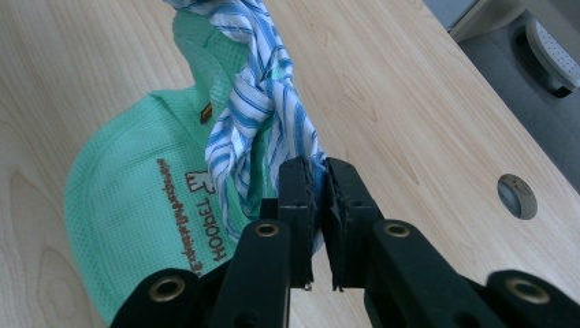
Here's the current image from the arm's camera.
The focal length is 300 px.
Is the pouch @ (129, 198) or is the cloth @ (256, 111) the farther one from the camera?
the pouch
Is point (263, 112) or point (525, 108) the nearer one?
point (263, 112)
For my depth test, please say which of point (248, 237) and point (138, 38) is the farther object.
point (138, 38)
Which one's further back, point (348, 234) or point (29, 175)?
point (29, 175)
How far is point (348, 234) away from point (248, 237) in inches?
1.0 inches
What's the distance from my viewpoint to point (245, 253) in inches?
2.4 inches
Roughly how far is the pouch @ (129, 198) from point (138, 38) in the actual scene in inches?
5.8 inches
